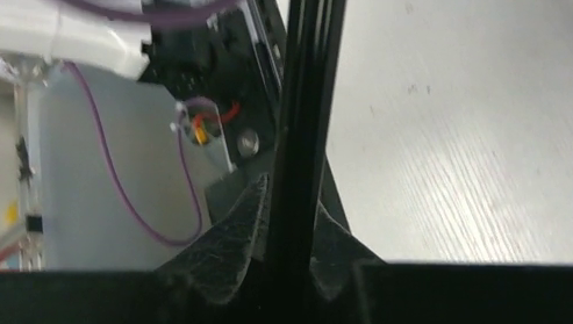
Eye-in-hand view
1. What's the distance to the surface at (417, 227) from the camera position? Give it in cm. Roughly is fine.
44 centimetres, roughly.
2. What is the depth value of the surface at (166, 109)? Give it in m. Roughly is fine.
Depth: 0.69 metres.
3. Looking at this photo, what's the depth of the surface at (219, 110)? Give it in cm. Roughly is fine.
That's 60 centimetres.
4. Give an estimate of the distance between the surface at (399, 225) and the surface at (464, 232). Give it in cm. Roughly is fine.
Best guess: 6 centimetres.
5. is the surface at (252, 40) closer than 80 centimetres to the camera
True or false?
True.
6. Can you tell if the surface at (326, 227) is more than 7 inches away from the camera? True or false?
False.
